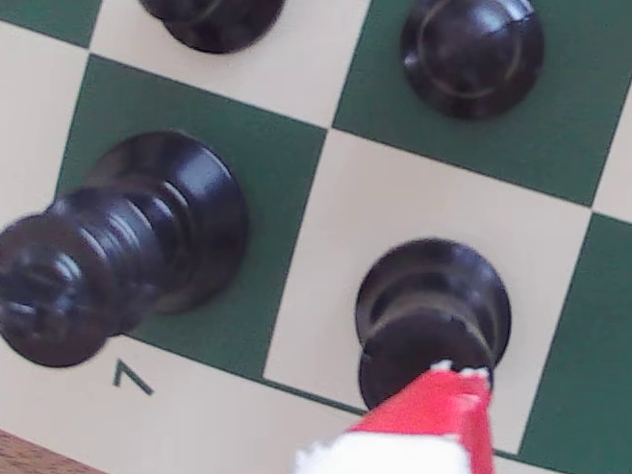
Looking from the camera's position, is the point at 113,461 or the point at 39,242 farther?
the point at 113,461

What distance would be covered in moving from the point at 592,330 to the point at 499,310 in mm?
14

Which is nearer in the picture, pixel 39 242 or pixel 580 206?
pixel 39 242

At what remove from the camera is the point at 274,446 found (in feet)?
0.548

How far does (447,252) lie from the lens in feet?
0.502

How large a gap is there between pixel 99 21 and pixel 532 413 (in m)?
0.081

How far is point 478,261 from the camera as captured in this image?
6.12 inches

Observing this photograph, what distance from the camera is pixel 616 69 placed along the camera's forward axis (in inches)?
5.91

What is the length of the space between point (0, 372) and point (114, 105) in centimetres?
4.5

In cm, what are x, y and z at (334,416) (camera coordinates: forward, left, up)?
(16.5, -0.2, -2.5)

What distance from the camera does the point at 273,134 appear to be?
158 millimetres

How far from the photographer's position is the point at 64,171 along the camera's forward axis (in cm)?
16.4

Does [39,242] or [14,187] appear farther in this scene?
[14,187]

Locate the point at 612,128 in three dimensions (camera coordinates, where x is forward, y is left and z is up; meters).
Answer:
(0.152, -0.039, 0.014)

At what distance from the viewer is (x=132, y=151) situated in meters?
0.157

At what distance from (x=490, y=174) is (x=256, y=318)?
0.038m

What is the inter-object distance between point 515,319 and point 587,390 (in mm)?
14

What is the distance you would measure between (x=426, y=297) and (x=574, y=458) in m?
0.036

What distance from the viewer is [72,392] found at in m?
0.169

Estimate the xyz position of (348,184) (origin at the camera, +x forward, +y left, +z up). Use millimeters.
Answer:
(158, -4, 7)

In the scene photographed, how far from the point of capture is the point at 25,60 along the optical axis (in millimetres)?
161
